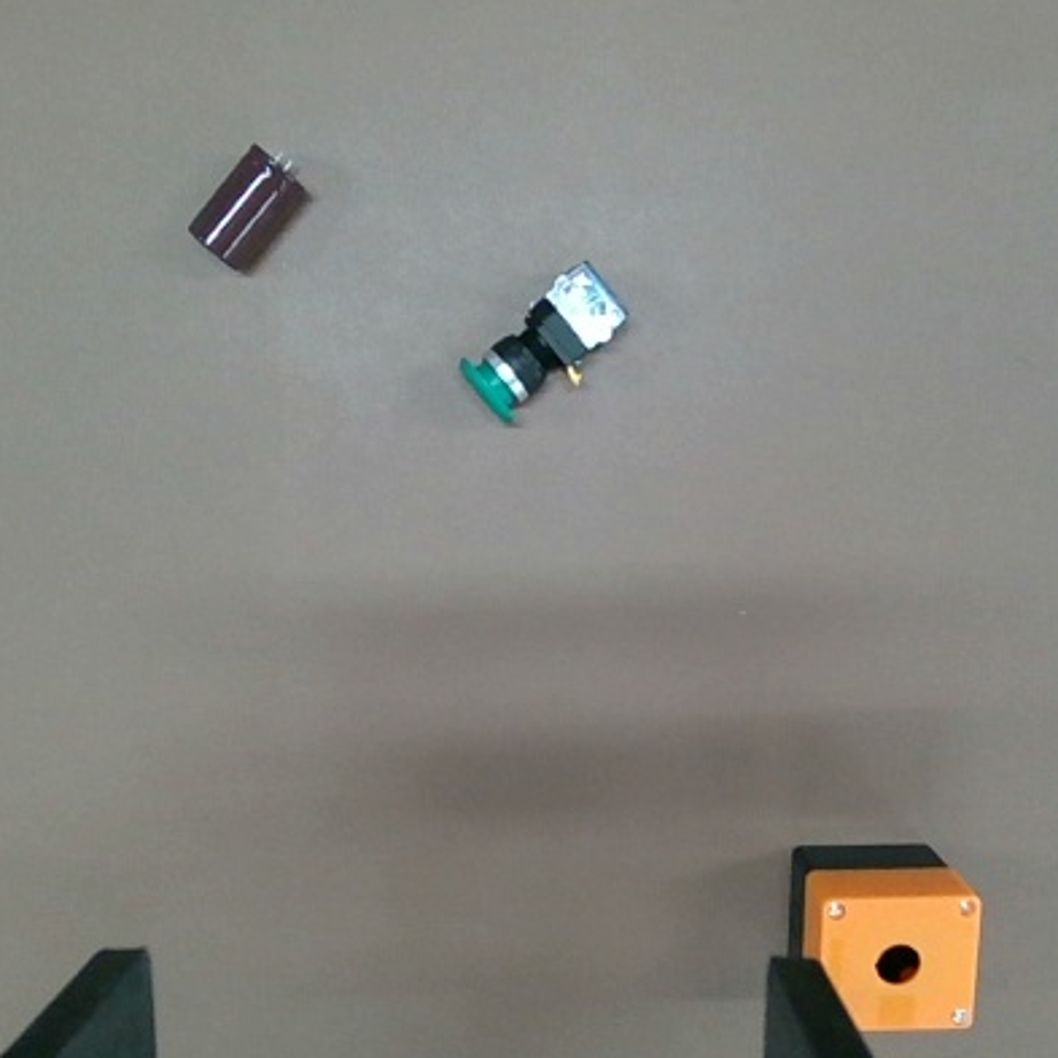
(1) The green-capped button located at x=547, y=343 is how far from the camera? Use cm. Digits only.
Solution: 49.0
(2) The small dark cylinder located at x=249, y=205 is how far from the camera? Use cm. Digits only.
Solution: 47.9
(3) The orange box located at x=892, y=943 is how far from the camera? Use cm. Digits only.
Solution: 50.5
